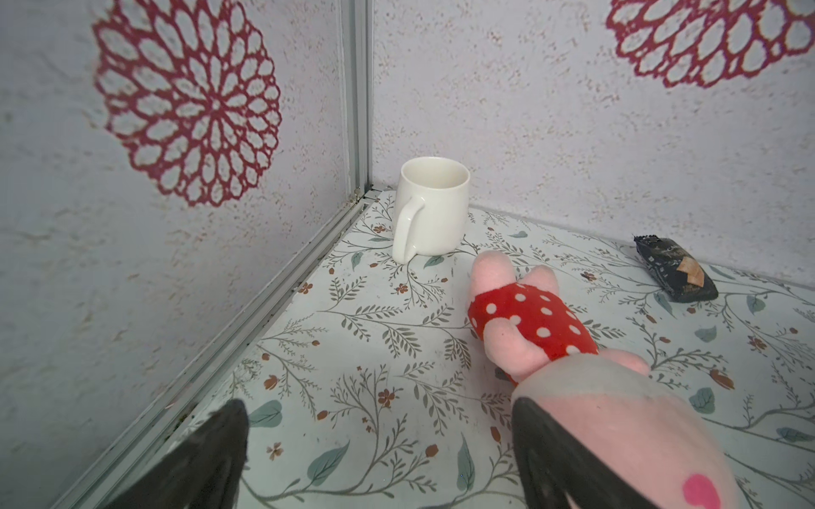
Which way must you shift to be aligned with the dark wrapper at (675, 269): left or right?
right
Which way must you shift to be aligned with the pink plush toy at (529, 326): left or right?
right
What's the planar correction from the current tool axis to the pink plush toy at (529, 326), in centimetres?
10.0 centimetres to the right, 4.7 centimetres down
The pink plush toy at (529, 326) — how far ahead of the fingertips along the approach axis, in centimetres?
9.5 centimetres
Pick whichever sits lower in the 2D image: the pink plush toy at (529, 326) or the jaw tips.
the jaw tips
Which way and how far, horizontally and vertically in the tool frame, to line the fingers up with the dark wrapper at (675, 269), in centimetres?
30.8 centimetres to the right, 6.3 centimetres down
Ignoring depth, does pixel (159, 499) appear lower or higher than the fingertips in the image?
lower
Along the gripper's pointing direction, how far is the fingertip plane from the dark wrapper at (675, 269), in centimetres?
20.0 centimetres
